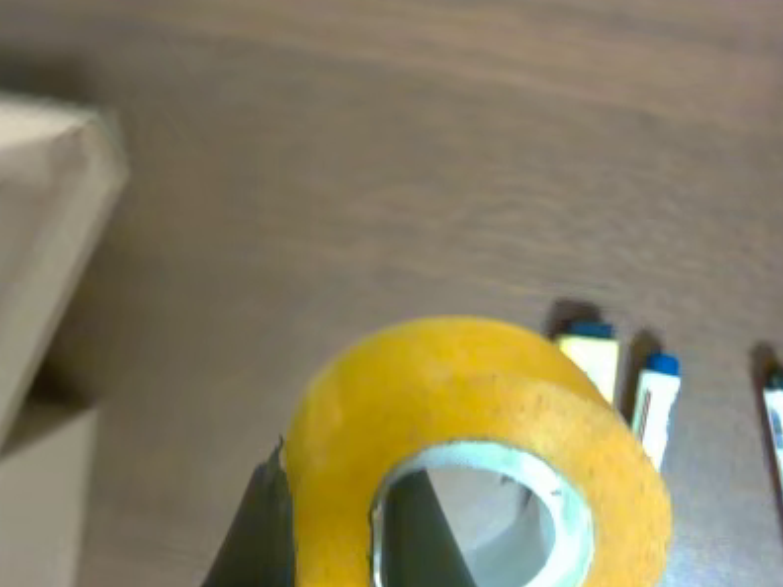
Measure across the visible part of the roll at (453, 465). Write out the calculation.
True size ≈ 4.8 cm
Edge pixels: (285, 465), (651, 465)
Size in the image = 651 − 285 = 366 px
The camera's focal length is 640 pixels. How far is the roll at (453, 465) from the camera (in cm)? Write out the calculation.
Distance from the camera = focal length × true size / size in the image = 640 × 4.8 / 366 = 8.4 cm
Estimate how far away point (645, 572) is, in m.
0.087
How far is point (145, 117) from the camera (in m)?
0.305
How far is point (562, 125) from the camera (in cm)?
30.1
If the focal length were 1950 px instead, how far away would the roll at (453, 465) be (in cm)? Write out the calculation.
Distance from the camera = focal length × true size / size in the image = 1950 × 4.8 / 366 = 25.6 cm
